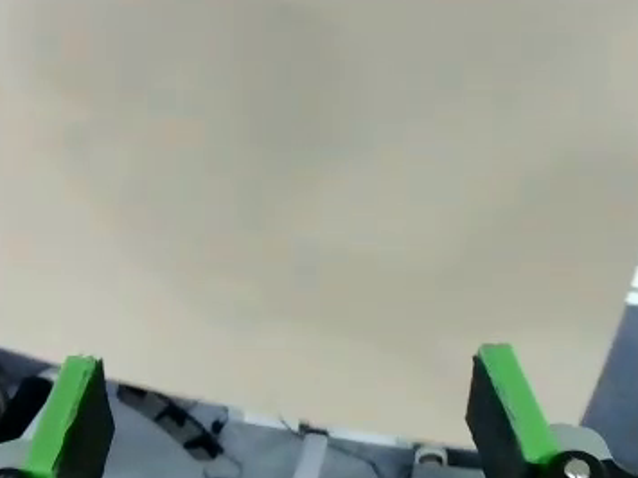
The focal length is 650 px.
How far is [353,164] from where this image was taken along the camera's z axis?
42.7 centimetres

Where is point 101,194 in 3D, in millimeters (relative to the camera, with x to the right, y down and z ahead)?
(-164, -32, 474)

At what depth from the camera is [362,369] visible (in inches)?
19.74

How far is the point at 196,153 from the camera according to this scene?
0.444 m

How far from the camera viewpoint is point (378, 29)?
385 mm

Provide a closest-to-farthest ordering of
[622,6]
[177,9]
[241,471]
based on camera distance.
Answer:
1. [622,6]
2. [177,9]
3. [241,471]

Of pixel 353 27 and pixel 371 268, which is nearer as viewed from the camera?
pixel 353 27

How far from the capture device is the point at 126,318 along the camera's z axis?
524 mm

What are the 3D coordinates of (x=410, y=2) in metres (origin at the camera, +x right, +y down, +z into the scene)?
(0.057, -0.142, 0.374)

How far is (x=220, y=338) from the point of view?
0.513 m

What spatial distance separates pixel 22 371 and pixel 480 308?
5.899 ft

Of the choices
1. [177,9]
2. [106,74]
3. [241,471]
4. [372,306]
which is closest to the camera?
[177,9]

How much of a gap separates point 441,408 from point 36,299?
0.355 meters

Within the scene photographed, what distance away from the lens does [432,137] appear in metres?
0.409

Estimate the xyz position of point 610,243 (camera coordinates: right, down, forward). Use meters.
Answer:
(0.200, 0.006, 0.420)

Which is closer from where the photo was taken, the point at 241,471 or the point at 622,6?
the point at 622,6

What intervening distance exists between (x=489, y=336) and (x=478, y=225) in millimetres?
91

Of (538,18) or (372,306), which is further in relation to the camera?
(372,306)

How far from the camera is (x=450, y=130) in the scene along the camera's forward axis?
40.6cm

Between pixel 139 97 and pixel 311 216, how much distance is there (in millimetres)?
146

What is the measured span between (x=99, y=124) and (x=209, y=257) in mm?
127

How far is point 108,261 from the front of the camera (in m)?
0.501

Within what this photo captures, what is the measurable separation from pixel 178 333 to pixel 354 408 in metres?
0.156
